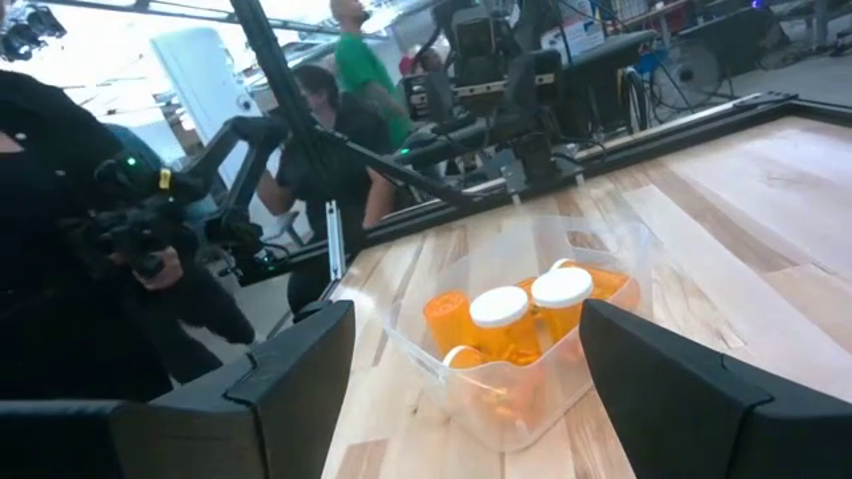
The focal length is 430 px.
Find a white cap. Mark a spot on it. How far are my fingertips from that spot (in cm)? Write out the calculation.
Where the fingertips would meet: at (470, 317), depth ≈ 10.9 cm
White cap: at (498, 306), depth ≈ 31.9 cm
Forward = object depth - fingertip depth = 31.9 - 10.9 = 21.0 cm
Right of the fingertips ≈ 4.1 cm
Down from the fingertips ≈ 2.8 cm
Total distance = √(forward² + right² + down²) = √(21.0² + 4.1² + 2.8²) = 21.6 cm
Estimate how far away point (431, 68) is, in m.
0.506
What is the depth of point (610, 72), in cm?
115.3
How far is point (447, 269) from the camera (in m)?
0.590
